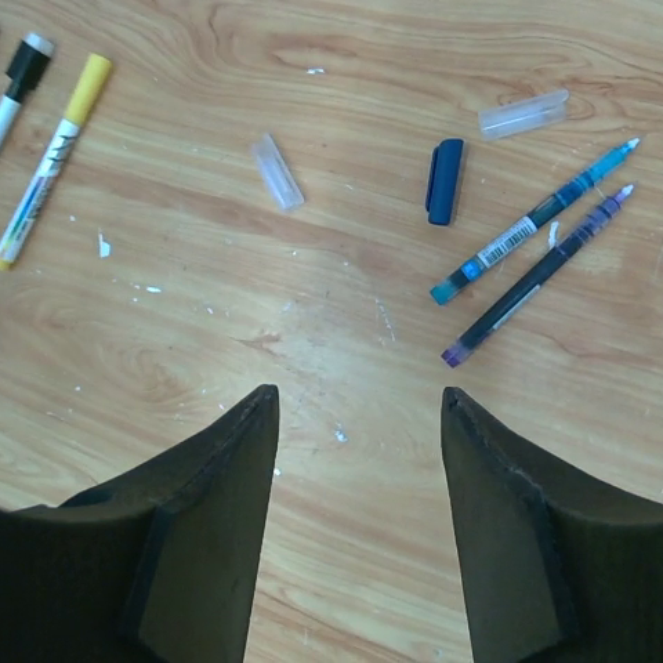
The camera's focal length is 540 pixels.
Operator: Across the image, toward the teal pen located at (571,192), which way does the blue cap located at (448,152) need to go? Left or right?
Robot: right
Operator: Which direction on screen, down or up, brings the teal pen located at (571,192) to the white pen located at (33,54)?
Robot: up
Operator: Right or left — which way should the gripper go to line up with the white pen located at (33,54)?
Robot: left
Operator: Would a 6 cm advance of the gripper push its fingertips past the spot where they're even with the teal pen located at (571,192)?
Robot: no
